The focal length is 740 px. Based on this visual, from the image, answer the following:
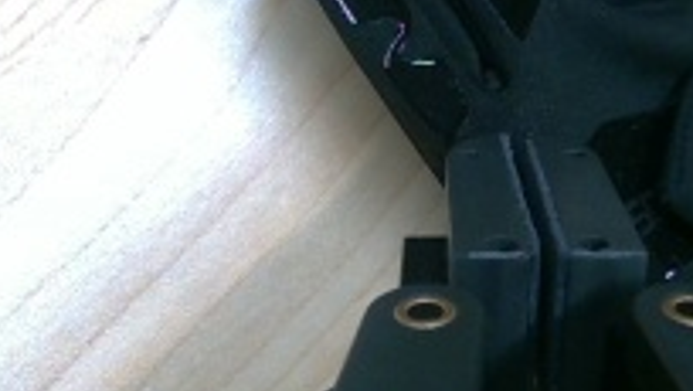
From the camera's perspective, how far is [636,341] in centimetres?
6.9

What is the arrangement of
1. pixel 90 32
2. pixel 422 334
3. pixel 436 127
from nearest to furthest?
pixel 422 334, pixel 436 127, pixel 90 32

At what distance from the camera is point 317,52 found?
0.447ft

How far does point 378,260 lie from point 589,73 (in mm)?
47

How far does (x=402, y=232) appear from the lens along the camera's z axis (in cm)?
12.6

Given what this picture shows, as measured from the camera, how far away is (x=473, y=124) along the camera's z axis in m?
0.110

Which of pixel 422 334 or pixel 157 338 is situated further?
pixel 157 338

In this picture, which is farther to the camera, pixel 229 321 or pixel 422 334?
pixel 229 321

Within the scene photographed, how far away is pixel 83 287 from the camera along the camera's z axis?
0.119 m

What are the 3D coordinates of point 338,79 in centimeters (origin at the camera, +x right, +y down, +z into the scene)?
(-0.1, -2.1, 13.5)

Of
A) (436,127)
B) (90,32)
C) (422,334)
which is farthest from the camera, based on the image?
(90,32)

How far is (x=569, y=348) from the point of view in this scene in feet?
0.264

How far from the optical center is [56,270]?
0.392 ft

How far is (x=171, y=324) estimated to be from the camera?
0.118 m

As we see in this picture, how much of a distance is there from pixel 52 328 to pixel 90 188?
0.073 ft

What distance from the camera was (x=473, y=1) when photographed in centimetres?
11.9

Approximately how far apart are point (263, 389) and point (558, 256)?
0.185 feet

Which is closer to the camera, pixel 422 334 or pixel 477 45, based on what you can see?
pixel 422 334

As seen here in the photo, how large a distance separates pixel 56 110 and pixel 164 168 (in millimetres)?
19

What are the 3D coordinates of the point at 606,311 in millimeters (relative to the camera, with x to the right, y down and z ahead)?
(29, 13, 79)

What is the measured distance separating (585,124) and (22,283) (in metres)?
0.089

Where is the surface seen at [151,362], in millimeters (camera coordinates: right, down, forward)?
(-29, 25, 116)

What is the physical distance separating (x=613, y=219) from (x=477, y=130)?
31 millimetres
